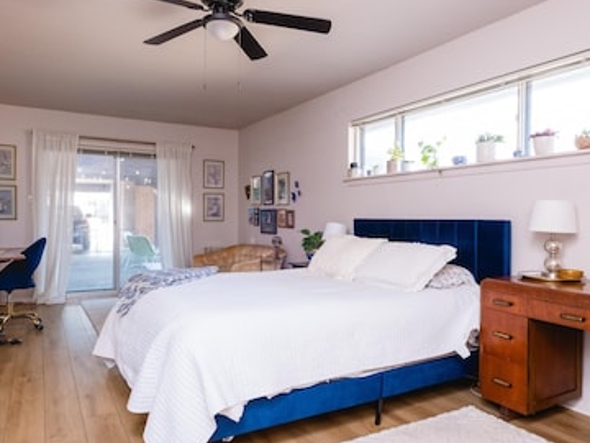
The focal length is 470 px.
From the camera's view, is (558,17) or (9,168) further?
(9,168)

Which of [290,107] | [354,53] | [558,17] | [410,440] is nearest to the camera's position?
[410,440]

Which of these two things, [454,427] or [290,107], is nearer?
[454,427]

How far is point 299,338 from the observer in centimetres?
239

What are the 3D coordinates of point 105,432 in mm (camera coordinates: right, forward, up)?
(-1027, 2550, -1145)

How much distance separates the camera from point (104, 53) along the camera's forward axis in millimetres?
4076

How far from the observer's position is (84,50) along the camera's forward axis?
13.1 feet

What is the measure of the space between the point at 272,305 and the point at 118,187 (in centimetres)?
500

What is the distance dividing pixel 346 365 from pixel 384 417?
20.7 inches

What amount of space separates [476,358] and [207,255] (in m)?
3.98

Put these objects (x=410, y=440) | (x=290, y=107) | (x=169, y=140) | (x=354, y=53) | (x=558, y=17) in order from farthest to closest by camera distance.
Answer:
1. (x=169, y=140)
2. (x=290, y=107)
3. (x=354, y=53)
4. (x=558, y=17)
5. (x=410, y=440)

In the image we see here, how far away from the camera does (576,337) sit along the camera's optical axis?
283 cm

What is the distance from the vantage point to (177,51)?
403 centimetres

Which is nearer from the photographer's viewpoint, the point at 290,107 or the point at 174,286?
the point at 174,286

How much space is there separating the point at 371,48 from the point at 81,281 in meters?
5.12

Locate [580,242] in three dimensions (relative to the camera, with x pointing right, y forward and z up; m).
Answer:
(1.76, 2.85, -0.13)

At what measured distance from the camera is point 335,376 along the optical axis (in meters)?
2.48

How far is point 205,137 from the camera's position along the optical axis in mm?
7362

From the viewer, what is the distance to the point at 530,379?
2.59 metres

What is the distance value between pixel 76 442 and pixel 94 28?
284 cm

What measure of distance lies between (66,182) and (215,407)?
5.14 metres

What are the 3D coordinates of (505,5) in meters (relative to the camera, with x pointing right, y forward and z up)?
(1.39, 3.07, 1.42)

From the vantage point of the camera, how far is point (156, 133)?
698 cm
